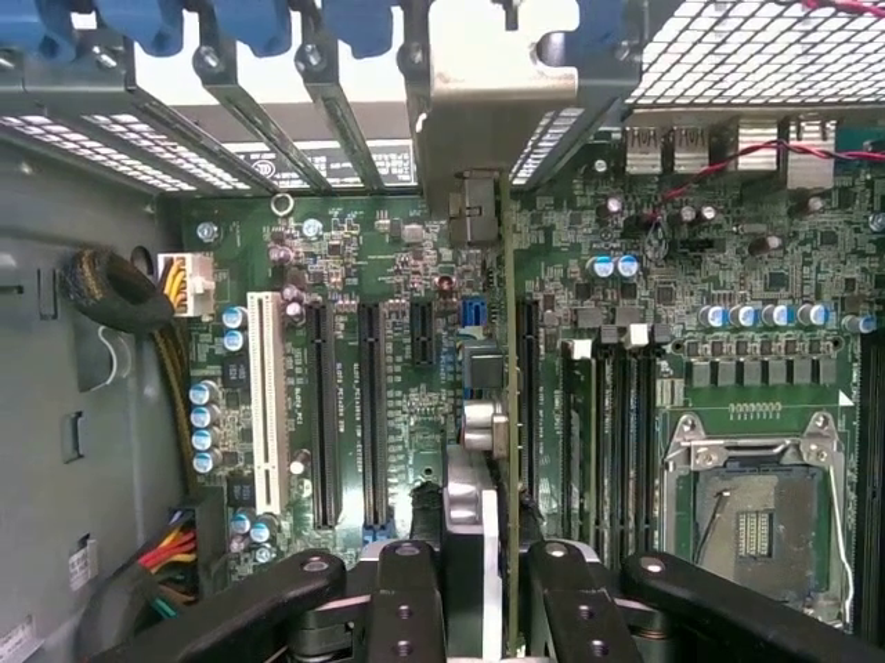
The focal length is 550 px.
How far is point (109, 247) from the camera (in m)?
0.180
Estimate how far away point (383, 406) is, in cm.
21.9
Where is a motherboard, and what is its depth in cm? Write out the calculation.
Pixel: (693, 323)
Edges: (191, 344), (858, 393)
Size in the image = √((858 − 191)² + (393 − 344)²) = 669 px
True size ≈ 27.4 cm
Distance from the camera = focal length × true size ÷ size in the image = 550 × 27.4 ÷ 669 = 22.5 cm
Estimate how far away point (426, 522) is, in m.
0.128
